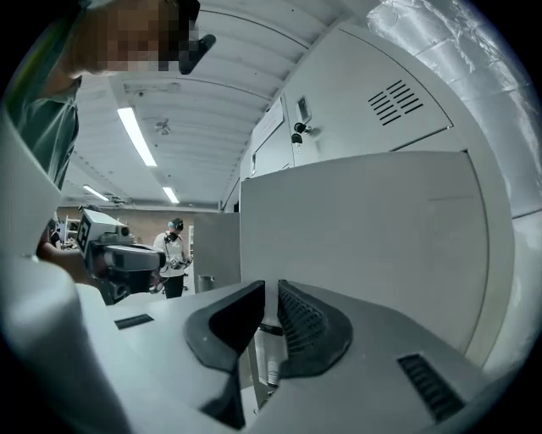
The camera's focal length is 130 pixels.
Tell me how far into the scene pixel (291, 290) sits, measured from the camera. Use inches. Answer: 3.5 in.
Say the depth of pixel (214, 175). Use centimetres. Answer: 292.8 cm.
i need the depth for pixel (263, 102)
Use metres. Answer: 1.246 m.
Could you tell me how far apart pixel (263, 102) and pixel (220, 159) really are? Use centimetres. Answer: 146.1 cm.
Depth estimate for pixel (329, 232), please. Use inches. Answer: 4.0 in.
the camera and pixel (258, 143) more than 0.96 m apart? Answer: No.
